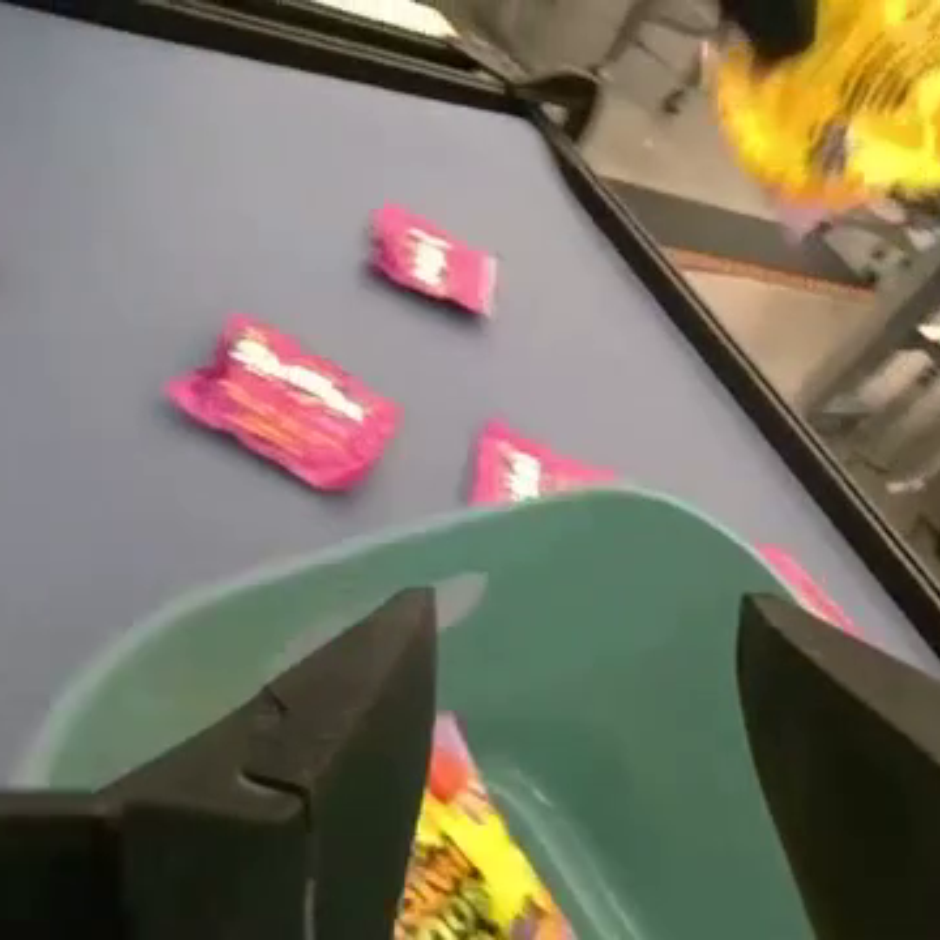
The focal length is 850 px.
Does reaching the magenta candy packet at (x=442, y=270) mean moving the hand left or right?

Left.

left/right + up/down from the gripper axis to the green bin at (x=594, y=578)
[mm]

10 mm to the right, 53 mm down.

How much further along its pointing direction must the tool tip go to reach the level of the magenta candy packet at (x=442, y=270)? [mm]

Approx. 384 mm.

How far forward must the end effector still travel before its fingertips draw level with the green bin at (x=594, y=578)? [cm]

Approx. 11.1 cm.

